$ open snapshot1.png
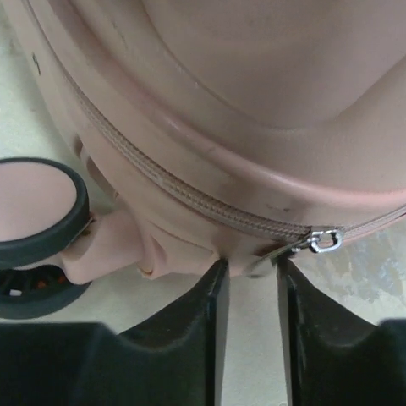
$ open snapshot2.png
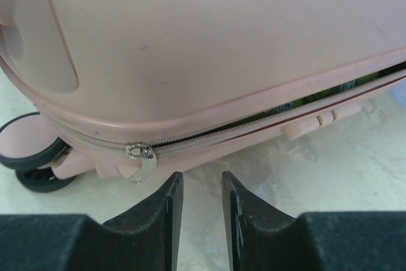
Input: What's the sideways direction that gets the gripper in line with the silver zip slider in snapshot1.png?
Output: right
